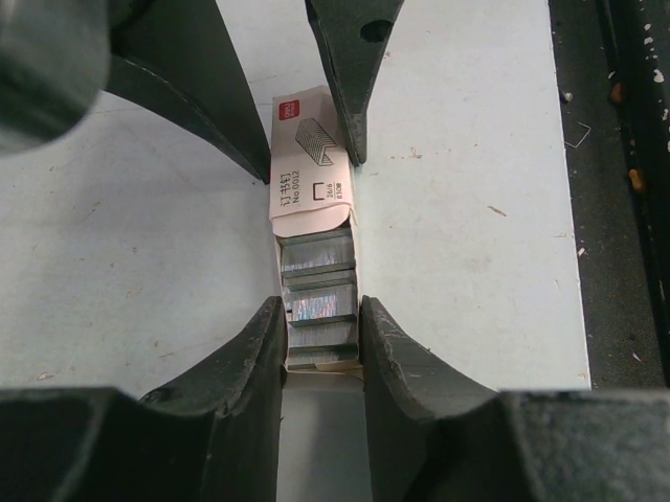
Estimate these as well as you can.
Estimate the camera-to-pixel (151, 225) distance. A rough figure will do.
187mm

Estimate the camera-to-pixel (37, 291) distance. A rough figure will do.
182mm

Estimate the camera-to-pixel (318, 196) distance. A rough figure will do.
155mm

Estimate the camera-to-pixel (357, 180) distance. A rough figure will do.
180mm

